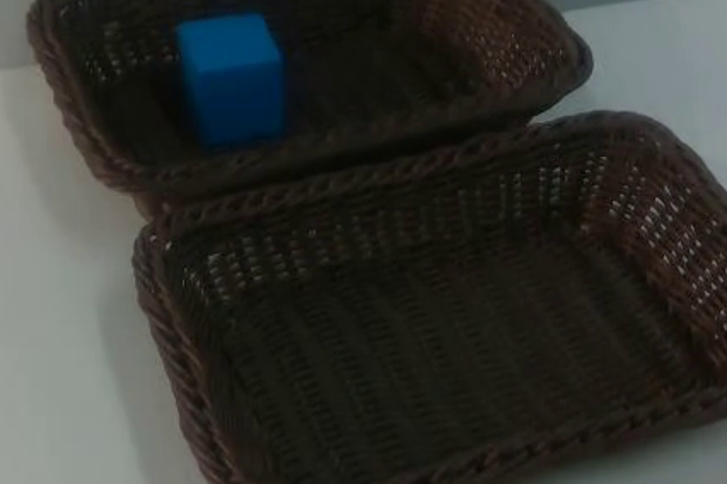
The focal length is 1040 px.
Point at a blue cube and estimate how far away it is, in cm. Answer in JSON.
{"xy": [232, 65], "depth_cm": 57.8}
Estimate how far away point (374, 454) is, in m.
0.485
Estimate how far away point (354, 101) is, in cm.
64.9
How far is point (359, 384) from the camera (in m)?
0.512
